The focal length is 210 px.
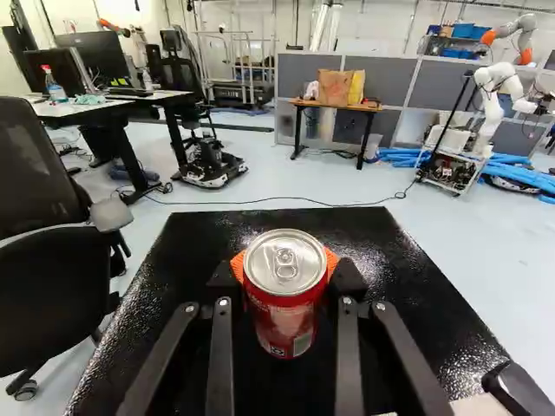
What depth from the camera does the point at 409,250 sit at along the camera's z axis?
35.9cm

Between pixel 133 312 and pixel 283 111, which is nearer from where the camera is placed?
pixel 133 312

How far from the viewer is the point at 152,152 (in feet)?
9.312

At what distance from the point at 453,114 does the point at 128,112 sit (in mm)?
3029

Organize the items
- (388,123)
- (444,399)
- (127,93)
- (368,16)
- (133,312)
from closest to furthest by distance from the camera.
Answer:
(444,399)
(133,312)
(127,93)
(388,123)
(368,16)

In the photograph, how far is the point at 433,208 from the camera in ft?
6.575

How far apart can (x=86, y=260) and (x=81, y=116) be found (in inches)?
46.96

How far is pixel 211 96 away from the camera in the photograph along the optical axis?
5.150 metres

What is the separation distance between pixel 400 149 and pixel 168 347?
337.2 centimetres

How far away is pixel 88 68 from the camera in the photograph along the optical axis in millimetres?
1534

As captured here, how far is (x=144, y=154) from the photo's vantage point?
9.119 ft

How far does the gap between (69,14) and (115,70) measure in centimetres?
591.8

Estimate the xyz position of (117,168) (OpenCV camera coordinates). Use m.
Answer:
(-1.810, -0.518, 2.215)

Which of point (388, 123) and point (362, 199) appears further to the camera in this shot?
point (388, 123)

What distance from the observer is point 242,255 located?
169 millimetres

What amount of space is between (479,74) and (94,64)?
3197 millimetres

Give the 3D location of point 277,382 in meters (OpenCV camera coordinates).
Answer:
(-0.008, 0.165, 0.203)

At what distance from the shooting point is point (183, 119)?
8.751 feet

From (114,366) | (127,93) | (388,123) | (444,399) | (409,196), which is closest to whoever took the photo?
(444,399)

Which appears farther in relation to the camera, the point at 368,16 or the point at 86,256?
the point at 368,16

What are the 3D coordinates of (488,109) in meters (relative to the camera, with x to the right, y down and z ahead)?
(1.927, -1.009, 1.888)

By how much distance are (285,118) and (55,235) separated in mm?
2974

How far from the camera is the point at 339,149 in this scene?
305.6 cm
